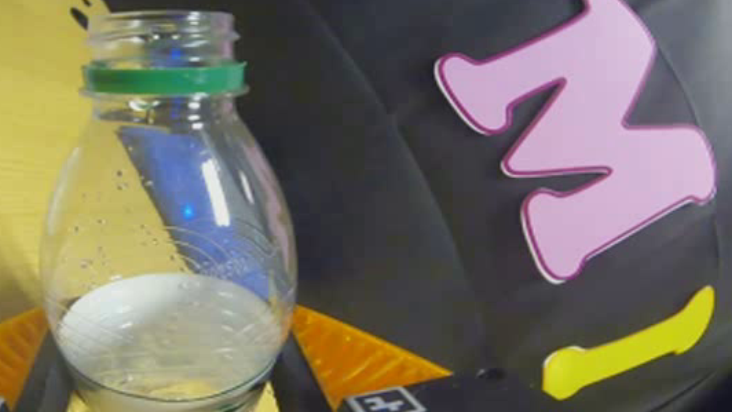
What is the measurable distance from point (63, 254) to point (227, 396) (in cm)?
5.9

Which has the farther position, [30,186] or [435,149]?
[435,149]

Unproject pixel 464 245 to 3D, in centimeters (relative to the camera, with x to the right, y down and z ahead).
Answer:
(14.3, 6.1, 63.0)

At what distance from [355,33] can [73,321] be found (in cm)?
67.5

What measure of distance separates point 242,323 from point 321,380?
27 mm

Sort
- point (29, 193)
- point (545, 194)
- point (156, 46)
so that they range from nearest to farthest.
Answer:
point (156, 46)
point (29, 193)
point (545, 194)

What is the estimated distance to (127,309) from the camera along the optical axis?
0.09m

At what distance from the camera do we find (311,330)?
13.2 cm

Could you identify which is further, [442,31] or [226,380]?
[442,31]

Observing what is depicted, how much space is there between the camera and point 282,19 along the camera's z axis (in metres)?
0.66

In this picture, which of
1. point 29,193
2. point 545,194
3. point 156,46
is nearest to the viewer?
point 156,46

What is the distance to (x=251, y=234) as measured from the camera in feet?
0.32

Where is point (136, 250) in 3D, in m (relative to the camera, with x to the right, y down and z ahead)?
(-0.046, 0.011, 0.084)

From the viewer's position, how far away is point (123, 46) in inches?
2.97

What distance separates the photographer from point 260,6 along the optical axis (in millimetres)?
653

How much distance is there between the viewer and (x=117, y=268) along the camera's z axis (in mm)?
84

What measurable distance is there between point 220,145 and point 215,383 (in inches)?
2.59

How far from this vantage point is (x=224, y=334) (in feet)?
0.32

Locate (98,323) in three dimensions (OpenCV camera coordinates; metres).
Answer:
(-0.057, 0.031, 0.085)

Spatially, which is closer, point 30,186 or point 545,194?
point 30,186

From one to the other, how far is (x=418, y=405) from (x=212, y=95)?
88mm

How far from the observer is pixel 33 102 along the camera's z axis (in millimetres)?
351

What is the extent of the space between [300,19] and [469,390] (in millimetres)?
686
